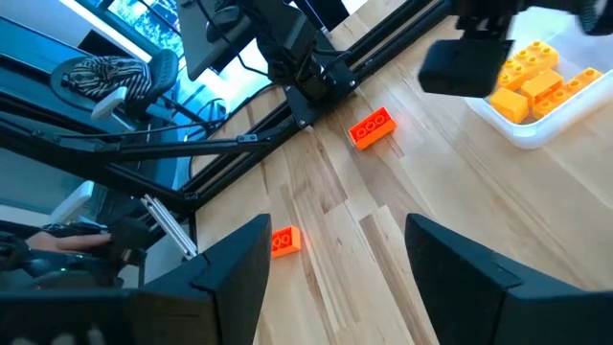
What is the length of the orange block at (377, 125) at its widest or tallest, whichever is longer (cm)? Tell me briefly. Approximately 6.6 cm.
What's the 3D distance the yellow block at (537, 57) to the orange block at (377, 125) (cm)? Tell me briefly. Approximately 20.2 cm.
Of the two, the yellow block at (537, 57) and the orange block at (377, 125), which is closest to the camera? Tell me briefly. The yellow block is the nearer one.
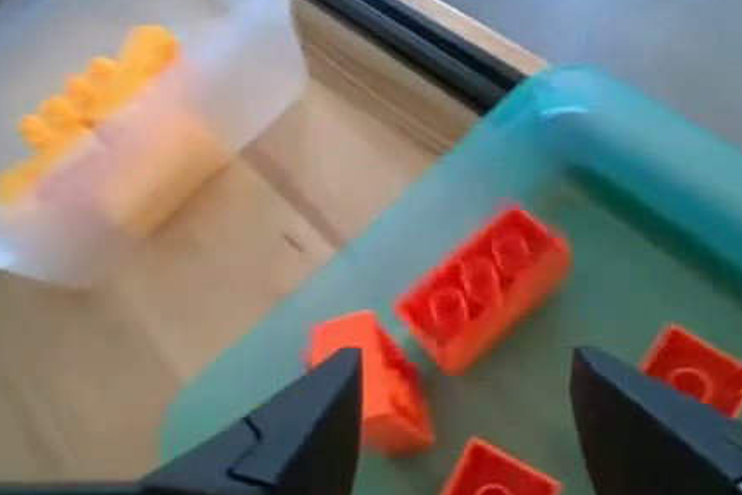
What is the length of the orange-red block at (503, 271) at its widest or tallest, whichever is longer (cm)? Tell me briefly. Approximately 6.4 cm.
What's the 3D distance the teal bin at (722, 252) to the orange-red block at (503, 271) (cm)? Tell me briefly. Approximately 7.9 cm.
